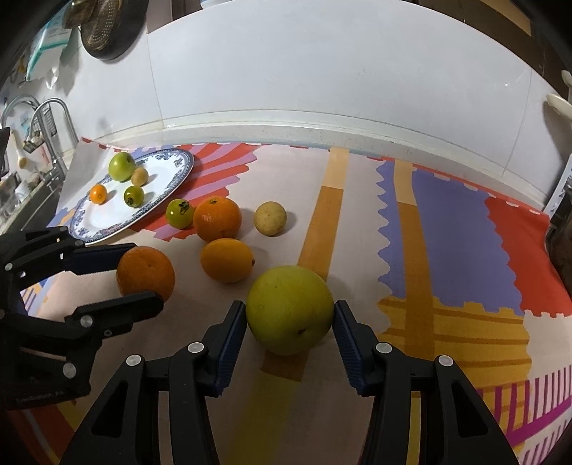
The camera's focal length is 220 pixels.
Sliding the big yellow-green fruit at (289, 302) straight sideways in the image until it meets the green apple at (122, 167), which direction would it travel: left or right?
A: left
B: right
Answer: A
If the robot grabbed the green apple when it meant to grab the big yellow-green fruit at (289, 302), did it err to the right or left?
A: right
B: left
Answer: B
When painting this scene from back to front, would the big yellow-green fruit at (289, 302) be painted before the green apple?
A: no
B: yes
Answer: A
Should a person facing the camera turn right to look at the orange at (143, 268)?
A: yes
B: no
Answer: A
